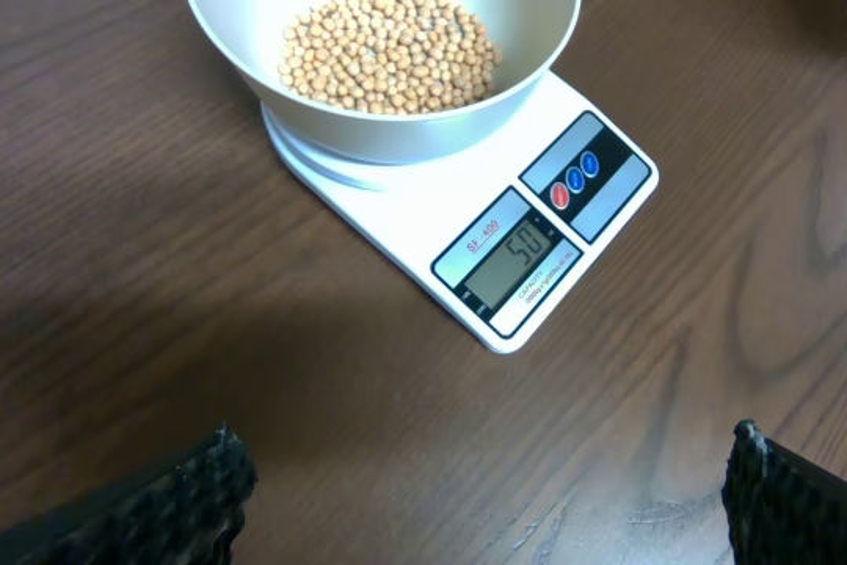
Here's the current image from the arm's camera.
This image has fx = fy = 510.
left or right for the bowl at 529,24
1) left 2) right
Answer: 2)
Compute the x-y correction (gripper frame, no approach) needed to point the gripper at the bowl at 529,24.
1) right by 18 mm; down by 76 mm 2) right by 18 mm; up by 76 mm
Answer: 2)
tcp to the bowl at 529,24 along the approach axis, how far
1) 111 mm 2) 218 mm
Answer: 2)
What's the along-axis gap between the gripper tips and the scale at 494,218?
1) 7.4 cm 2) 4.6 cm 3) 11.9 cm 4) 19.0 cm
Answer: 4)
